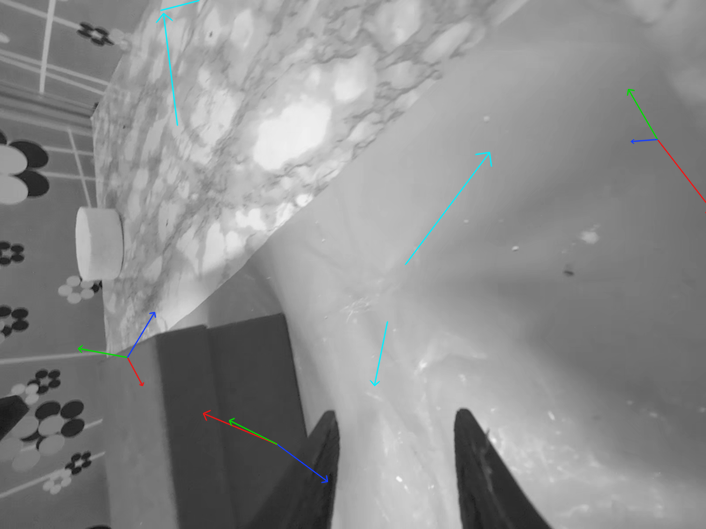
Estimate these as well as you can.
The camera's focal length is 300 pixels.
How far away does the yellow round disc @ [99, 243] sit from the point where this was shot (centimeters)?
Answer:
~46.8 centimeters.
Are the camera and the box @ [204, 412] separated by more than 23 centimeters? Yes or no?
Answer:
No.
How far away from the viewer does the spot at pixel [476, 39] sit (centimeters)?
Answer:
~11.7 centimeters.
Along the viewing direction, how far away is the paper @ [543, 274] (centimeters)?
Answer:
~10.3 centimeters.
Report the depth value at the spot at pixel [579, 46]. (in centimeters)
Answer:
~9.2 centimeters.
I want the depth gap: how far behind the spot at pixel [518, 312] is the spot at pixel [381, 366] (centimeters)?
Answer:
~4.9 centimeters.
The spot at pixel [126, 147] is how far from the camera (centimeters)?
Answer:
~46.6 centimeters.
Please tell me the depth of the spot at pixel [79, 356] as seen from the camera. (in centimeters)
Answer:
~62.0 centimeters.
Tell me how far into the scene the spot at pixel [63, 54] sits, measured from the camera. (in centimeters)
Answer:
~52.3 centimeters.
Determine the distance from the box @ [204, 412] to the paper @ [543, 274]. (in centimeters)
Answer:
~17.2 centimeters.
